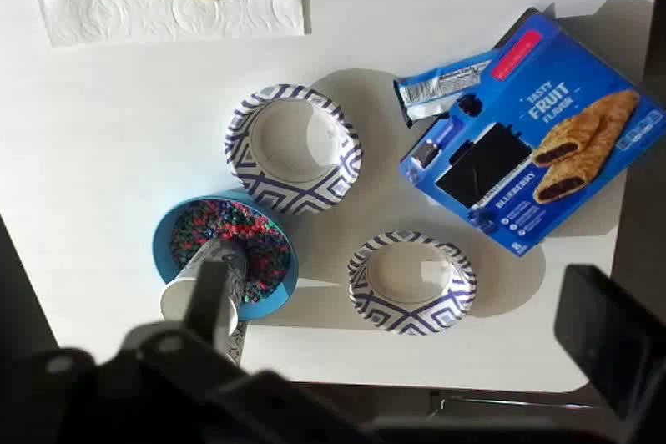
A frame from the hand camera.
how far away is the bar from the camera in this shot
That's 591 millimetres.
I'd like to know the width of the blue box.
That'd be about 191 millimetres.
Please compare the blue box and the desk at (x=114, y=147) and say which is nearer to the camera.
the blue box
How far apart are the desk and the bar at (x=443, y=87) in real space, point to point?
My estimate is 384 millimetres.
